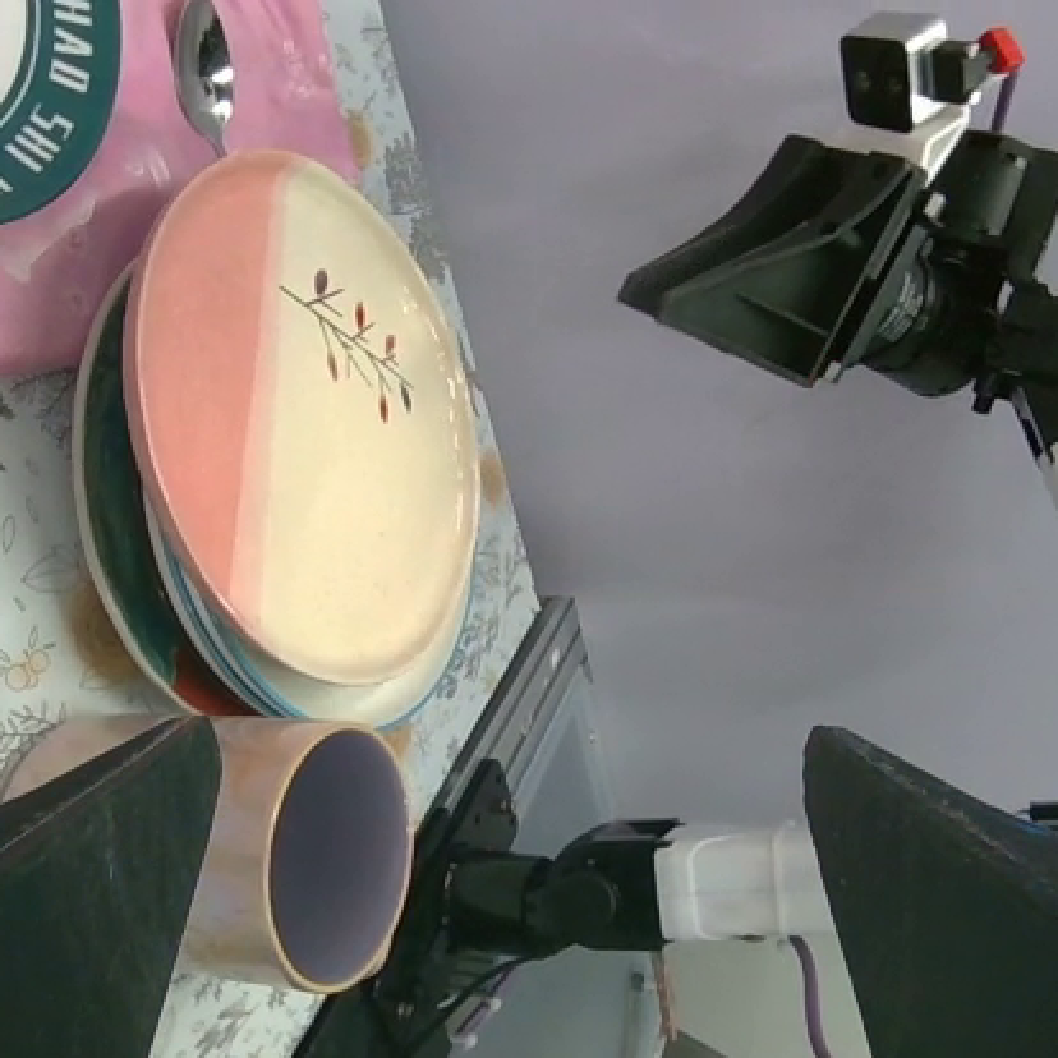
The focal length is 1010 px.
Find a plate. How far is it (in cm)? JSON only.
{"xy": [300, 410], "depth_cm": 39.6}
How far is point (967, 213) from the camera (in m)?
0.447
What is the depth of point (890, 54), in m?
0.413
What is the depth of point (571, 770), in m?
0.841
